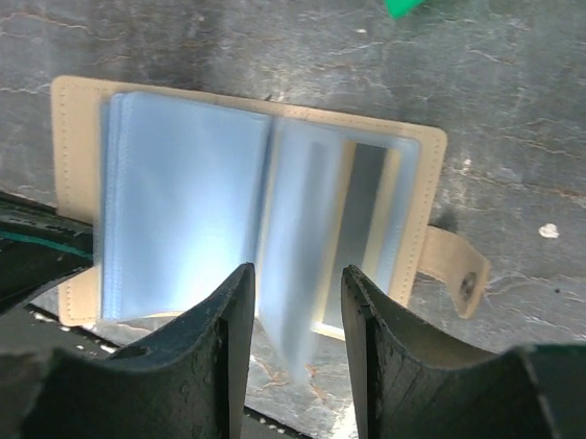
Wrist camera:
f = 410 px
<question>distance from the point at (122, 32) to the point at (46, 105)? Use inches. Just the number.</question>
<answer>2.3</answer>
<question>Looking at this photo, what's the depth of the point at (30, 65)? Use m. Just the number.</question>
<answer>0.206</answer>
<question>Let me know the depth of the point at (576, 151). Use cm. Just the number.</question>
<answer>15.6</answer>
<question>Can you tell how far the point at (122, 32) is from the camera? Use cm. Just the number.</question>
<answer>19.0</answer>
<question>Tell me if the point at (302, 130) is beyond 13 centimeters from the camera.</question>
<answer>Yes</answer>
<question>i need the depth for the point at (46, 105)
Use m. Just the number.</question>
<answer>0.210</answer>
